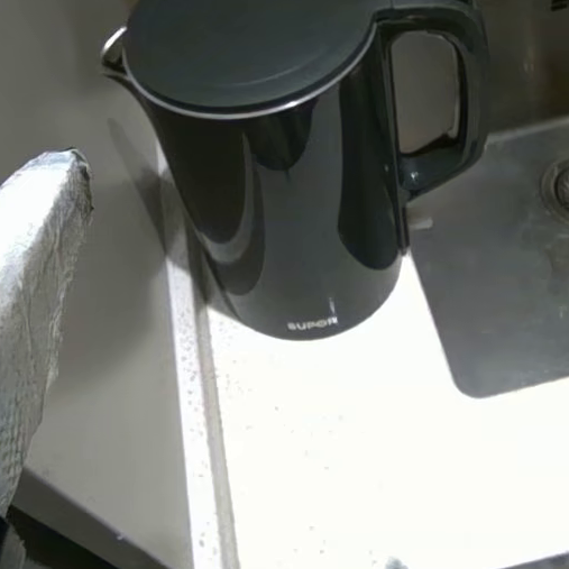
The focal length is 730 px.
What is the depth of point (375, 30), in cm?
34.9
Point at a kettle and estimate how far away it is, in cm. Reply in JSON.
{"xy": [249, 51], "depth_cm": 34.7}
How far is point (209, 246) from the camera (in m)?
0.44
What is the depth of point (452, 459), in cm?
43.9
